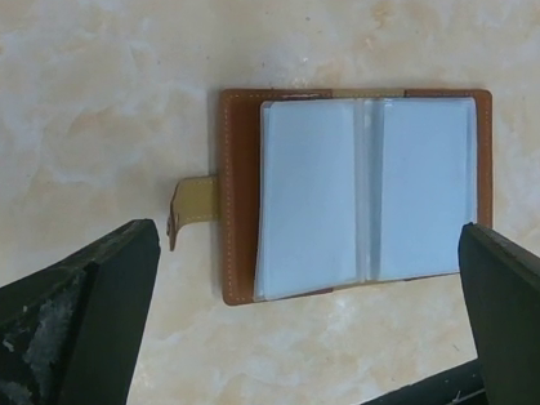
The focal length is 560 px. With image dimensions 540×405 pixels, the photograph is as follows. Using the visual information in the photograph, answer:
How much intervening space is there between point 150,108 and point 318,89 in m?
0.083

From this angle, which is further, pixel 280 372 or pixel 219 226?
pixel 280 372

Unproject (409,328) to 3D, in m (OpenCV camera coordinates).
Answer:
(0.079, 0.071, 0.317)

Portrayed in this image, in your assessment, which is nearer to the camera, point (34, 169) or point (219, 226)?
point (34, 169)

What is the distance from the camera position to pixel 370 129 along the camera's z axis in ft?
0.922

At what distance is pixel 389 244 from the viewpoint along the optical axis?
0.960ft

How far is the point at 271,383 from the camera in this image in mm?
297

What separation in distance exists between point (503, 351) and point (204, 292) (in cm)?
18.3

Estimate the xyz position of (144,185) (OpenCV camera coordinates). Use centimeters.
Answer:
(-5.7, -0.8, 26.2)

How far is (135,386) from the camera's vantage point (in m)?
0.276

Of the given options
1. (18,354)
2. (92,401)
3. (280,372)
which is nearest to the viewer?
(18,354)

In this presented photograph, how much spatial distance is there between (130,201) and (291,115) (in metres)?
0.084

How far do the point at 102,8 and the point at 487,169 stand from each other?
21.9 centimetres

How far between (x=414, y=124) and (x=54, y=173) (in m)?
0.177

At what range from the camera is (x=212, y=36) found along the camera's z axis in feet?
0.853

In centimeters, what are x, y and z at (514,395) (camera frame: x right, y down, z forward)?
(4.8, 3.8, 10.9)

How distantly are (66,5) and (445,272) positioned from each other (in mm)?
232

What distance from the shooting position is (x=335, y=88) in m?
0.282

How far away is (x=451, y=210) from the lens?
0.991ft

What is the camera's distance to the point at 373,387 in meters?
0.316

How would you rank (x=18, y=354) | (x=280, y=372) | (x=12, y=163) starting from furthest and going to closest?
(x=280, y=372) → (x=12, y=163) → (x=18, y=354)

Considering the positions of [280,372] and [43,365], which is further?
[280,372]

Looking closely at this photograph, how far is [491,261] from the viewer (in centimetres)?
12.0
